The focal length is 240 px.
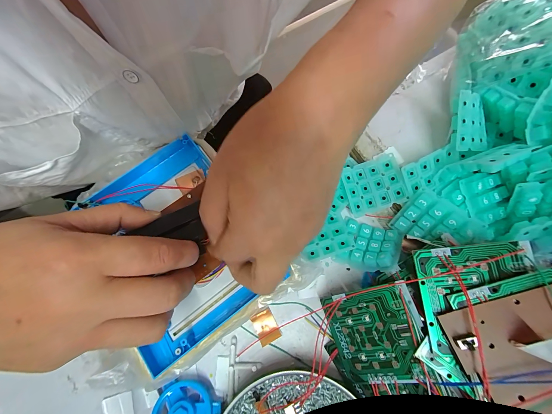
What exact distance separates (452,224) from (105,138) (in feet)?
1.049

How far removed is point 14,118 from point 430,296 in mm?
323

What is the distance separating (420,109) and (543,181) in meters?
0.132

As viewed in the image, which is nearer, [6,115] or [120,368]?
[6,115]

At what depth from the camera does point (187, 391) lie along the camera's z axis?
0.701 feet

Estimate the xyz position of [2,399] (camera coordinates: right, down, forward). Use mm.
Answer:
(-251, 177, 221)

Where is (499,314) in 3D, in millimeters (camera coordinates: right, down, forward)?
(144, 69, 151)

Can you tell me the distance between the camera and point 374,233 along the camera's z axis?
0.772 feet

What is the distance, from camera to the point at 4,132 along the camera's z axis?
0.608 ft

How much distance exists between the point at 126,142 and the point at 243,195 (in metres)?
0.188

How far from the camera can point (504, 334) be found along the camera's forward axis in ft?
0.483

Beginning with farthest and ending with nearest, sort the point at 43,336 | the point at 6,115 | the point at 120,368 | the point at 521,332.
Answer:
1. the point at 120,368
2. the point at 6,115
3. the point at 521,332
4. the point at 43,336

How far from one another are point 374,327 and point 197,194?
0.190 m

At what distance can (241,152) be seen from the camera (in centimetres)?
12.1

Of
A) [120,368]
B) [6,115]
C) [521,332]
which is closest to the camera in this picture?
[521,332]

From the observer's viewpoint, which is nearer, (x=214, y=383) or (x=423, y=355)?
(x=423, y=355)

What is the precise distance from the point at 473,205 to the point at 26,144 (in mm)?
386

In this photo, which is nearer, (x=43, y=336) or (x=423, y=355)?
(x=43, y=336)

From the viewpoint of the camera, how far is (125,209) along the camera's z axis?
165 millimetres

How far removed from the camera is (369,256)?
220 mm

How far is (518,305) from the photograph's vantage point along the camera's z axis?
0.488 ft

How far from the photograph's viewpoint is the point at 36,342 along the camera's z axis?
0.112 meters

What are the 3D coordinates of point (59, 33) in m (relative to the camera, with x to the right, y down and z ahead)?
(-0.142, -0.114, 0.159)
